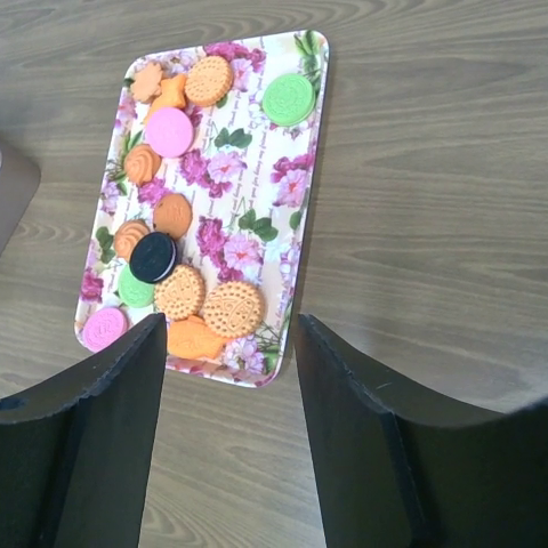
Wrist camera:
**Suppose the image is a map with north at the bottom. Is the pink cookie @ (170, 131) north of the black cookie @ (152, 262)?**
no

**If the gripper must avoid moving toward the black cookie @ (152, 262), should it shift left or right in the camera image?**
right

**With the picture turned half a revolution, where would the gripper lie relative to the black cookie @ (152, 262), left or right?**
left

